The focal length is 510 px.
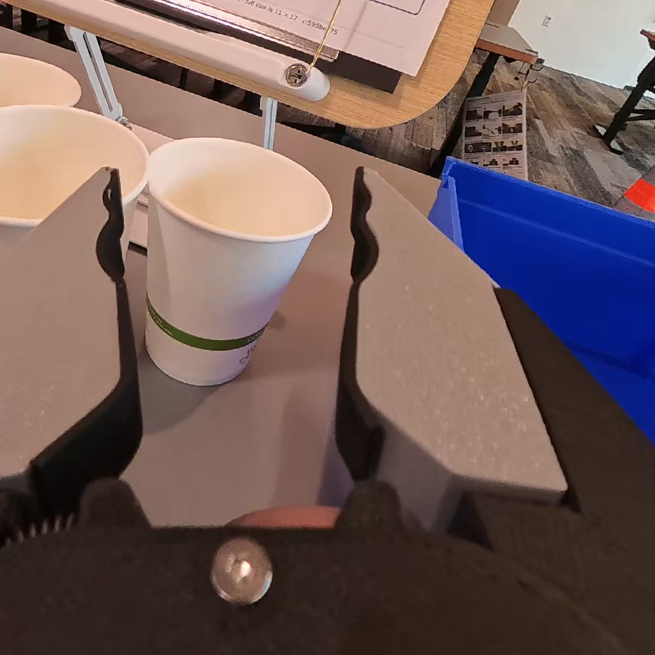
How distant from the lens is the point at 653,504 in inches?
2.84

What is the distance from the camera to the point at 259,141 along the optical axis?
0.52m

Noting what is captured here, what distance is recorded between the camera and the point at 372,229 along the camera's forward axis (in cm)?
10.7

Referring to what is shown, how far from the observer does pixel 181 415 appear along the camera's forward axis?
263 mm

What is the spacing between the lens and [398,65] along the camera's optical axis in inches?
9.89

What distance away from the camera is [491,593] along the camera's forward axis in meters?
0.06

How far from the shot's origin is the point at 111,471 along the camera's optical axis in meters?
0.08

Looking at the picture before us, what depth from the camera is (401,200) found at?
117 millimetres

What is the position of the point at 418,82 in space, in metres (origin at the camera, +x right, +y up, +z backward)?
(0.047, 0.130, -0.258)

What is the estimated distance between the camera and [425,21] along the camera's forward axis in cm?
24.6
